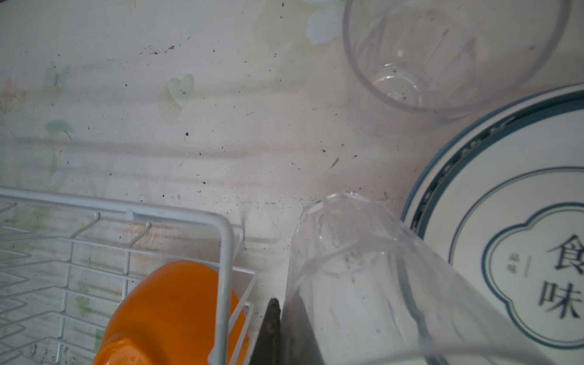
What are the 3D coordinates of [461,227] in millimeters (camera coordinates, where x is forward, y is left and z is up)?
(130, -112, -20)

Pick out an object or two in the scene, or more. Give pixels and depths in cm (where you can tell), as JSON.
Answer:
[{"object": "stacked plates", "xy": [505, 221], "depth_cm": 12.6}, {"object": "clear cup", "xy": [363, 268]}]

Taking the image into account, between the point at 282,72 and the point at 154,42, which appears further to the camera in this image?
the point at 154,42

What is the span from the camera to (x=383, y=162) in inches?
6.79

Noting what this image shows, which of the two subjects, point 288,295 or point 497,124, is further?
point 288,295

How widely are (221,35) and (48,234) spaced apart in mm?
318

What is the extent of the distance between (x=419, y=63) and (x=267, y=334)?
21.2 cm

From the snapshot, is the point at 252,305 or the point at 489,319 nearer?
the point at 489,319

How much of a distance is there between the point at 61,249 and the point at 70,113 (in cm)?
16.2

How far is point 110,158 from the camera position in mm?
243

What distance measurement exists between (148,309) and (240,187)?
0.112 metres

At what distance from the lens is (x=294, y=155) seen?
19.1 centimetres

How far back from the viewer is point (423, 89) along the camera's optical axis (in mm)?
168

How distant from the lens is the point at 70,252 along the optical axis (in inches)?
9.89

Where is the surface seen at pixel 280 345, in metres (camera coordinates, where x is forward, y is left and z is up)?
(0.070, 0.002, -0.049)

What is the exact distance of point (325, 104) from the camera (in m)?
0.186

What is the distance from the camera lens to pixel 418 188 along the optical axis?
0.130m

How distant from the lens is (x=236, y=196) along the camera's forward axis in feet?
0.665
